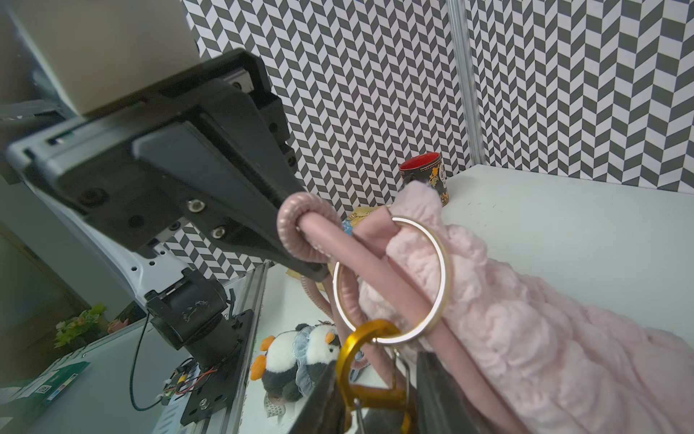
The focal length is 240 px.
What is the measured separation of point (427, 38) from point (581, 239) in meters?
0.563

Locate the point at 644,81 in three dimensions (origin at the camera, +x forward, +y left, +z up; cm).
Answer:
(36.3, -42.8, 20.1)

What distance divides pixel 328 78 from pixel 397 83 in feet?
0.601

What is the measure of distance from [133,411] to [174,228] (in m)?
0.421

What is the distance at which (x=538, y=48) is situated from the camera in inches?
18.92

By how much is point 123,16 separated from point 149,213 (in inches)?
2.69

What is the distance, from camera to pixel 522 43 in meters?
0.508

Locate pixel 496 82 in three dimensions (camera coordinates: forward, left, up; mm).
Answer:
(597, -338, 326)

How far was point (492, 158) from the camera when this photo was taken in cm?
69.8

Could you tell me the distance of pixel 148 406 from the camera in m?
0.358

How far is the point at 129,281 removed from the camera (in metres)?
0.288

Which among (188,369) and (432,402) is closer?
(432,402)

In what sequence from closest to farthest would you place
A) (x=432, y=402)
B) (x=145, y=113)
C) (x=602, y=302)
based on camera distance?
(x=432, y=402), (x=145, y=113), (x=602, y=302)

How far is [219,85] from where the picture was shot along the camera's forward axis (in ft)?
0.358

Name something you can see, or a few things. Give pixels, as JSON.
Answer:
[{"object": "gold carabiner", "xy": [349, 350]}, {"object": "pale-pink quilted bag", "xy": [526, 339]}, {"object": "gold ring", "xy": [443, 263]}]

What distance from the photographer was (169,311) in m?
0.302

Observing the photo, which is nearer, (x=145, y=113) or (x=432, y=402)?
(x=432, y=402)

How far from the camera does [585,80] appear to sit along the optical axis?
1.413ft
